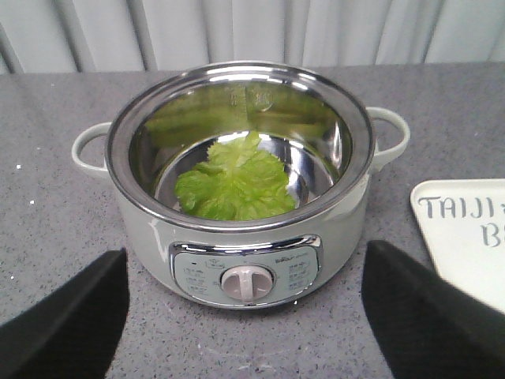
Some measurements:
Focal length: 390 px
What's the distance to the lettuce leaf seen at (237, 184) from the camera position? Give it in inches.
15.4 inches.

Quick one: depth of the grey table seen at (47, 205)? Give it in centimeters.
Close to 47.9 centimeters.

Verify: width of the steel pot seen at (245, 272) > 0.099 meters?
Yes

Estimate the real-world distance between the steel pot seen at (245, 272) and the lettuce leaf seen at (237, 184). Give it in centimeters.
~12.5 centimeters

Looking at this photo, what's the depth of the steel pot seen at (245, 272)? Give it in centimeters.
About 28.2 centimeters from the camera.

